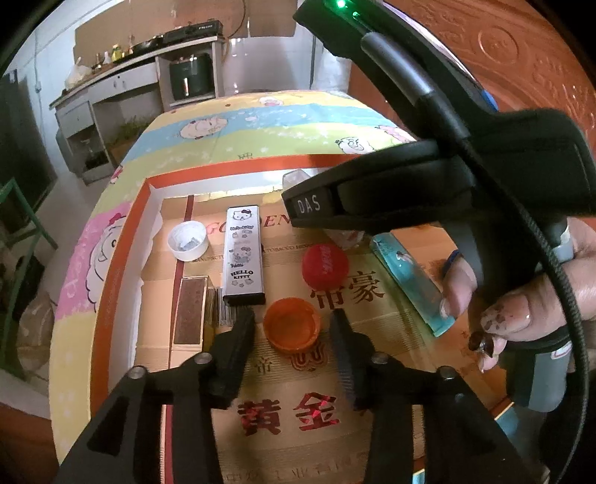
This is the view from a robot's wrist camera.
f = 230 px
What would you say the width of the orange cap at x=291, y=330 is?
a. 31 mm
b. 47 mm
a

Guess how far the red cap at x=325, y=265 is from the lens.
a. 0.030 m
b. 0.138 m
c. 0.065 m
b

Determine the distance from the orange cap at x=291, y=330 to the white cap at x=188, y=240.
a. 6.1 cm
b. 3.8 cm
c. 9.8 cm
c

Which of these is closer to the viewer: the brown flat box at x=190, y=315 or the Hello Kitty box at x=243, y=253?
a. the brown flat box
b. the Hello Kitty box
a

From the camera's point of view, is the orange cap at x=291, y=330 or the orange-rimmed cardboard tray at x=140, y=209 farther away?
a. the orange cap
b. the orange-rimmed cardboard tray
b

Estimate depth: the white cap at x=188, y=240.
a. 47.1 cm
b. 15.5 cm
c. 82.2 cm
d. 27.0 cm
b

